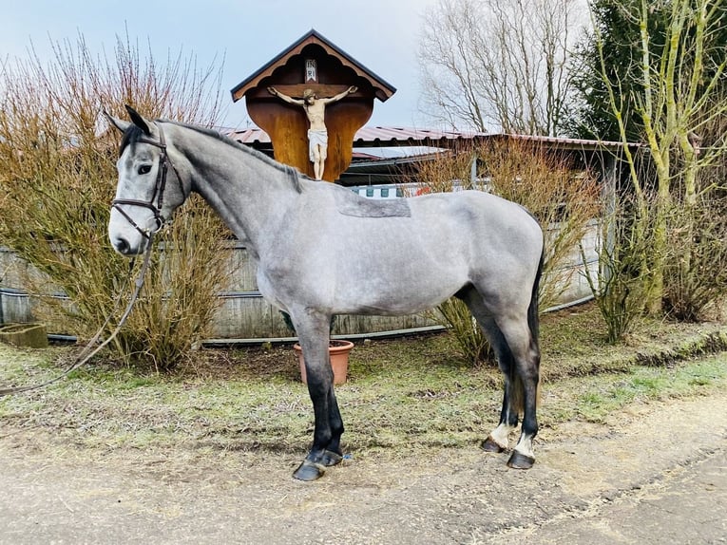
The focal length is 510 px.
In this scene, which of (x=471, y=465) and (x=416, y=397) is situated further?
(x=416, y=397)

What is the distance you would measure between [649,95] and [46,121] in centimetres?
726

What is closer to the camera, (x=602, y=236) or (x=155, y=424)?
(x=155, y=424)

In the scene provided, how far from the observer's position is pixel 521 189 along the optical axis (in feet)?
16.3

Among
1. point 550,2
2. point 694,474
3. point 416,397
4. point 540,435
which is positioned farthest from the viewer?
point 550,2

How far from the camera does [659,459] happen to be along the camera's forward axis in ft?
10.00

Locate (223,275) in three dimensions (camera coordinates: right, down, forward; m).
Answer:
(-1.37, 0.03, 4.97)

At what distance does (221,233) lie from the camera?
4954 mm

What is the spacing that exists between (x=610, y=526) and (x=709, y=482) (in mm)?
853

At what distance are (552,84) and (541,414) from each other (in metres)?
17.2

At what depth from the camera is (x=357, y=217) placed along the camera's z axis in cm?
287

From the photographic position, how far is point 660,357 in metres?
5.29

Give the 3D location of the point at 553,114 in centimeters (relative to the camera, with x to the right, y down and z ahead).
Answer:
(676, -563, 1801)

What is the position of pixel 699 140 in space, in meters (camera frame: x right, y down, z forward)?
(4.95, -1.95, 7.44)

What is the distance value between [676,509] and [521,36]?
19893mm

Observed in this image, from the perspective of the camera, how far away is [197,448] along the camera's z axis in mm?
3292

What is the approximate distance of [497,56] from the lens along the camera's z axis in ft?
63.7

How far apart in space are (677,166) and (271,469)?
746 cm

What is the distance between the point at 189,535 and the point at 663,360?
16.2ft

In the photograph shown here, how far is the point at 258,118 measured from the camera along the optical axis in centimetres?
523

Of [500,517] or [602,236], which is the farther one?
[602,236]

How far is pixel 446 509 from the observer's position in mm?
2470

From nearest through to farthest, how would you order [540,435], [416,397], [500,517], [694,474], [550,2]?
[500,517] → [694,474] → [540,435] → [416,397] → [550,2]
